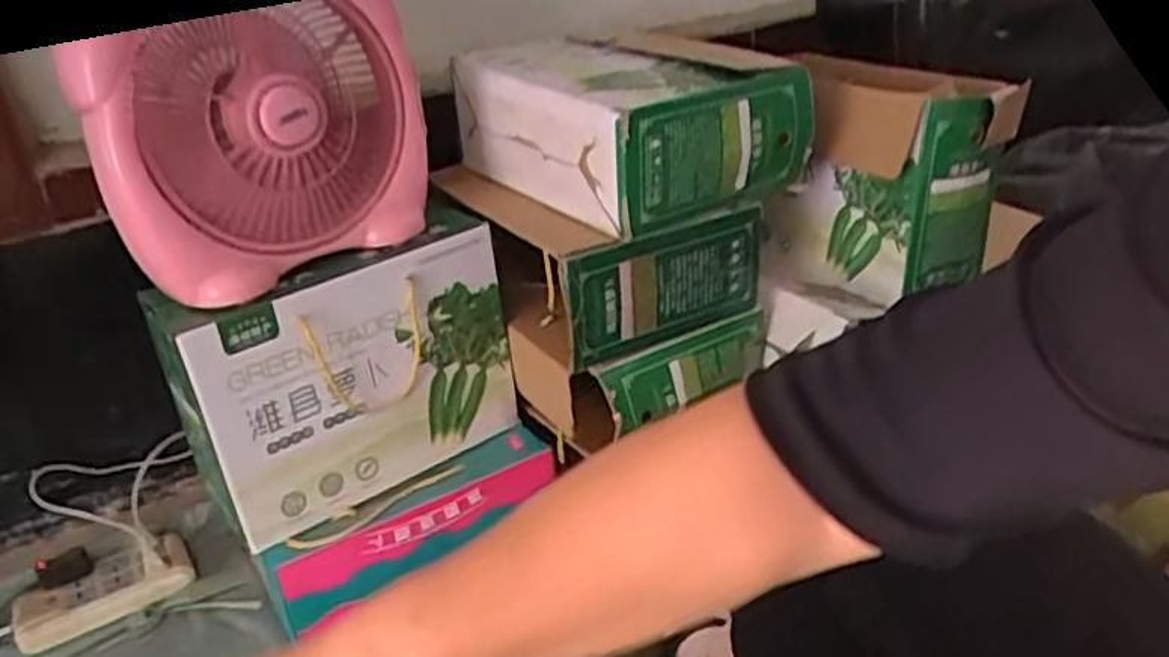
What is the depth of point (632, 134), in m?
1.008
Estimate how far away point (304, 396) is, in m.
0.944
